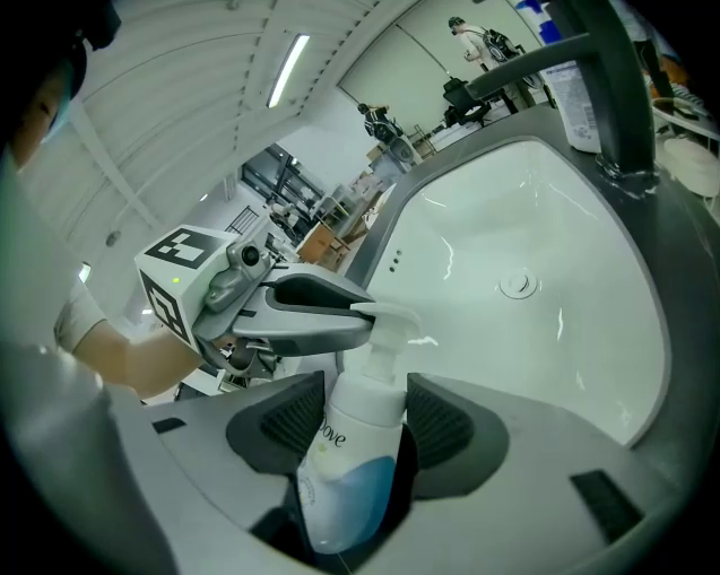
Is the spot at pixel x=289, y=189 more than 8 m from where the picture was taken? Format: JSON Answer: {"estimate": false}
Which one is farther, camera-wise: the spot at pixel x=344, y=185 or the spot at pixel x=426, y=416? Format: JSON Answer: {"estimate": "spot at pixel x=344, y=185"}
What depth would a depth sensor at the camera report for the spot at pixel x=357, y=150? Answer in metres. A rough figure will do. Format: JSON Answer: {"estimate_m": 3.6}
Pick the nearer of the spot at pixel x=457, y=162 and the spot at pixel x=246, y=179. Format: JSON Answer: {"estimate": "spot at pixel x=457, y=162"}
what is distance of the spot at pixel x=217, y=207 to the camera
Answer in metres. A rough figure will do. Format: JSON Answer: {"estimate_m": 4.3}
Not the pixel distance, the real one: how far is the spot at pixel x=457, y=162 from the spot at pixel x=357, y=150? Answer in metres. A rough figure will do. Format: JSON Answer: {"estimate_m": 4.5}
